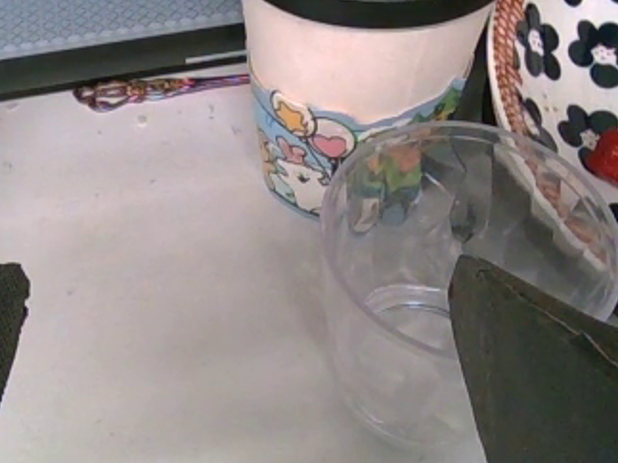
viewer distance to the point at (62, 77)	28.9 cm.
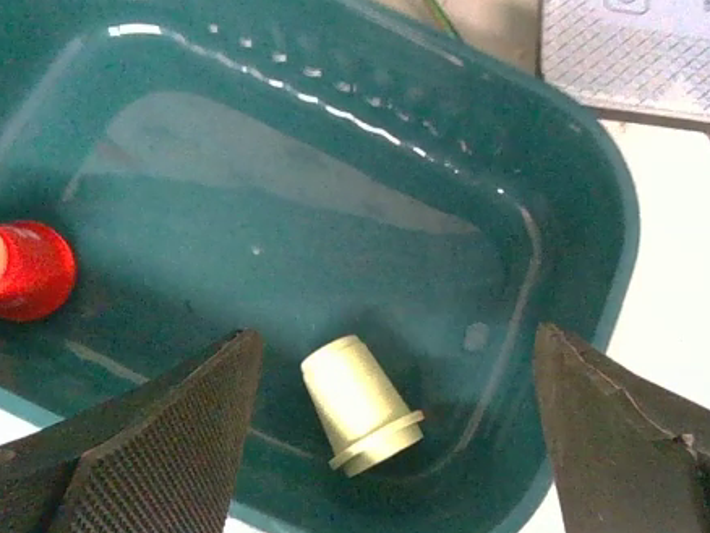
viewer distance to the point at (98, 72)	27.0 cm.
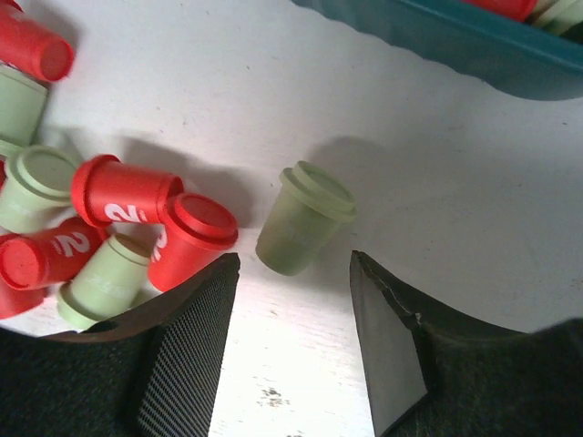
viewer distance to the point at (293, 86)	17.1 cm.
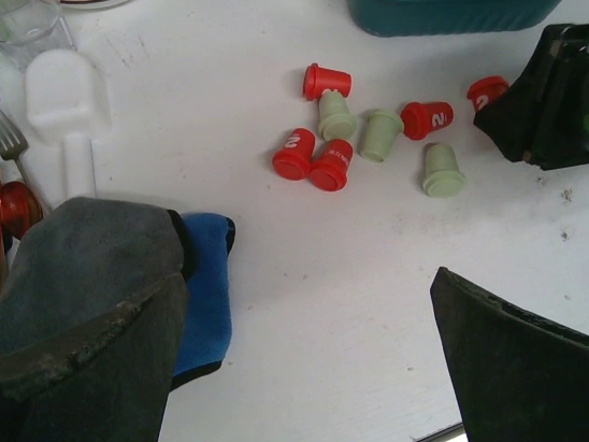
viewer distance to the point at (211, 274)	34.4 cm.
